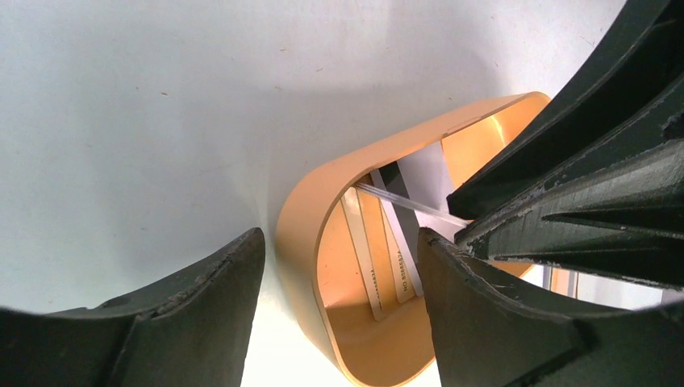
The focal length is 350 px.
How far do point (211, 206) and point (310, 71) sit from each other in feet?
0.245

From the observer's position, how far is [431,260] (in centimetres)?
12.6

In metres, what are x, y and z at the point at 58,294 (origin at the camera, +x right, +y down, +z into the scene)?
(-0.095, 0.033, 0.115)

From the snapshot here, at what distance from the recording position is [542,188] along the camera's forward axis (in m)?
0.117

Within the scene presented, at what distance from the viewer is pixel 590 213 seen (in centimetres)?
11.3

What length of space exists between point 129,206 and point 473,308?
11.8cm

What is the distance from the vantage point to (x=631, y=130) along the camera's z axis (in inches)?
3.89

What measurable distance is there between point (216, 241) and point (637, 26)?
0.546 ft

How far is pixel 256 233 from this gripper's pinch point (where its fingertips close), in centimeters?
3.5

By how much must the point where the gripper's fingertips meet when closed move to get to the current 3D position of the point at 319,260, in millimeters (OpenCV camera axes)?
(-10, 14, 18)

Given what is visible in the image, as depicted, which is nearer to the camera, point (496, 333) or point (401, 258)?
point (496, 333)

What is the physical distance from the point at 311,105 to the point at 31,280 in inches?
4.77

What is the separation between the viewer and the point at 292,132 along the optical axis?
15.7 cm

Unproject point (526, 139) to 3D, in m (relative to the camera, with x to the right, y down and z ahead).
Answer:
(0.071, -0.022, 0.134)

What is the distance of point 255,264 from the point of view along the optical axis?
132 mm

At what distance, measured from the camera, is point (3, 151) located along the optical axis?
10.4 centimetres

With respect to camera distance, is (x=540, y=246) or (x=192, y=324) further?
(x=540, y=246)

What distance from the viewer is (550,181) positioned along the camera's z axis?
0.378ft

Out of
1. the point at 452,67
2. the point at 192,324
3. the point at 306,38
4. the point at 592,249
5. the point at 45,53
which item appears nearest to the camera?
the point at 192,324

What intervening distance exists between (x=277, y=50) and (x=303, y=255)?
89 mm

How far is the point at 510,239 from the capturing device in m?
0.128

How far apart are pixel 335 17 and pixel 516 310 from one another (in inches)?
5.89

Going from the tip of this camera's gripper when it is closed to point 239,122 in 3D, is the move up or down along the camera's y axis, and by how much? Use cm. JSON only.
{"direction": "up", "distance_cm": 4.7}

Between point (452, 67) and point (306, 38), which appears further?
point (452, 67)

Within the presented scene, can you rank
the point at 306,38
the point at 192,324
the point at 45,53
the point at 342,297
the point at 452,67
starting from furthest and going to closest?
the point at 452,67 → the point at 342,297 → the point at 306,38 → the point at 45,53 → the point at 192,324

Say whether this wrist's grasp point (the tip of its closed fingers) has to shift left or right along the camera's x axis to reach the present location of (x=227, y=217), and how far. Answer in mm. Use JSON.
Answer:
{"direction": "left", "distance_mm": 47}

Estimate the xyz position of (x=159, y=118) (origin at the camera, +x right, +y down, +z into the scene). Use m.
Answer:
(-0.068, -0.028, 0.126)
